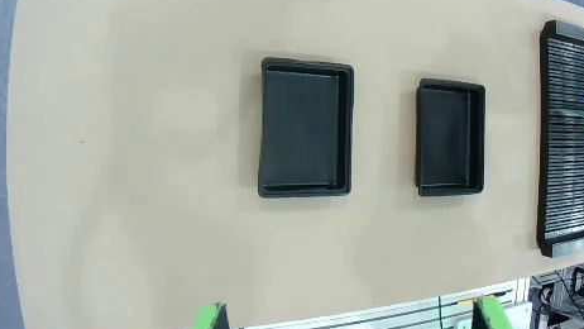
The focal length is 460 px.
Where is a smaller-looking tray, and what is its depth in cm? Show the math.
Position in the image: (449, 167)
Endpoints: (449, 196), (451, 82)
Apparent size = √((451 − 449)² + (196 − 82)²) = 114 px
True size ≈ 19.0 cm
Depth = focal length × true size ÷ apparent size = 460 × 19.0 ÷ 114 = 76.7 cm
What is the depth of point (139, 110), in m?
0.556
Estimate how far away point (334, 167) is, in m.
0.681
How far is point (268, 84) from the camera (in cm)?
62.9
